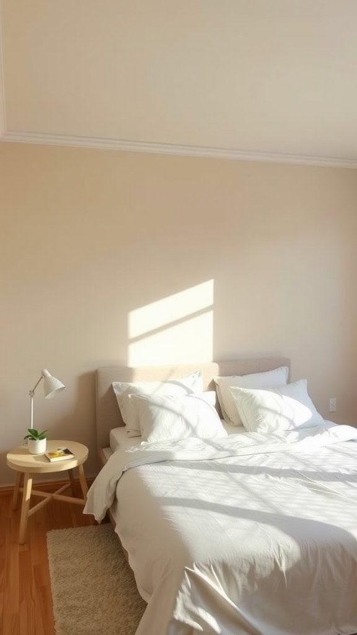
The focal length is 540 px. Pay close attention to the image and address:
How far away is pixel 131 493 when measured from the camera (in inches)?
104

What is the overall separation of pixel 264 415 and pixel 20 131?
98.0 inches

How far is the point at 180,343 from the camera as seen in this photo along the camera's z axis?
405 centimetres

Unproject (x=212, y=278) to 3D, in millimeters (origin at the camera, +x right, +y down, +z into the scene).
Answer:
(257, -295, 4109)

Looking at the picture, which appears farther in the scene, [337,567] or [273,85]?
[273,85]

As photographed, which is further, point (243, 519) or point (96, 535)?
point (96, 535)

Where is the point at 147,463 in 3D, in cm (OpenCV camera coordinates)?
(-17, 78, 289)

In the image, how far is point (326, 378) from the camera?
4441 mm

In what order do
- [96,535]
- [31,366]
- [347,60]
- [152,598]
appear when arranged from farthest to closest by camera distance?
1. [31,366]
2. [96,535]
3. [347,60]
4. [152,598]

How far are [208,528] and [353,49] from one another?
224 centimetres

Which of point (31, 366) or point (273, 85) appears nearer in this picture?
point (273, 85)

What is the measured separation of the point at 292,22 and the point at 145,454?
2.21 m

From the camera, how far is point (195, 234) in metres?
4.06

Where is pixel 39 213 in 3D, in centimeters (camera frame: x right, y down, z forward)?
(-95, -71, 371)

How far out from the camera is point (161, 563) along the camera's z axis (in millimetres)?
2043

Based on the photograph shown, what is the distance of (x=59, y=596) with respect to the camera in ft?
8.35

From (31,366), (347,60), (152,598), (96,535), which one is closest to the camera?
(152,598)

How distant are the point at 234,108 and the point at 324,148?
3.61ft

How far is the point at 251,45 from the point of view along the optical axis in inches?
97.5

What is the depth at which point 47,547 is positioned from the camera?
303cm

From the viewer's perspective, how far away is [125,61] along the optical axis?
2627 millimetres

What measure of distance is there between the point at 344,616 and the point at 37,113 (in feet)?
10.00

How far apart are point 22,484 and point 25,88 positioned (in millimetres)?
2562
